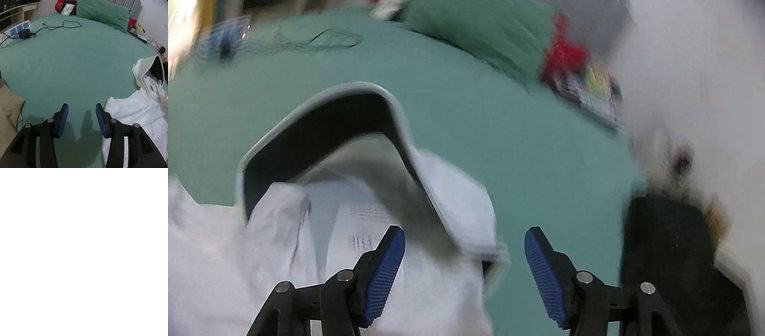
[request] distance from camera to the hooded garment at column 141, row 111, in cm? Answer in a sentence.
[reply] The range from the camera to the hooded garment at column 141, row 111 is 16 cm.
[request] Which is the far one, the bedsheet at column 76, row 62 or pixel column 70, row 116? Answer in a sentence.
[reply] Checking the bedsheet at column 76, row 62 against pixel column 70, row 116, the farther from the camera turns out to be the bedsheet at column 76, row 62.
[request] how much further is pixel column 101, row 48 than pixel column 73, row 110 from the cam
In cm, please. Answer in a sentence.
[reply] The depth of pixel column 101, row 48 exceeds that of pixel column 73, row 110 by 15 cm.
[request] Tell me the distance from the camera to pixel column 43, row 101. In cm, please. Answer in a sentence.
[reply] The depth of pixel column 43, row 101 is 14 cm.
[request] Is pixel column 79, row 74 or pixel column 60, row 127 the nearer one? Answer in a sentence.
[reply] Of pixel column 79, row 74 and pixel column 60, row 127, nearest the camera position is pixel column 60, row 127.
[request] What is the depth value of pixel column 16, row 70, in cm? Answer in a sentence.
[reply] The camera's distance to pixel column 16, row 70 comes out to 15 cm.
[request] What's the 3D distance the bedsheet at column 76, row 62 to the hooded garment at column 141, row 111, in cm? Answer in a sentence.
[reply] Measured point to point, the bedsheet at column 76, row 62 and the hooded garment at column 141, row 111 are 22 cm apart.
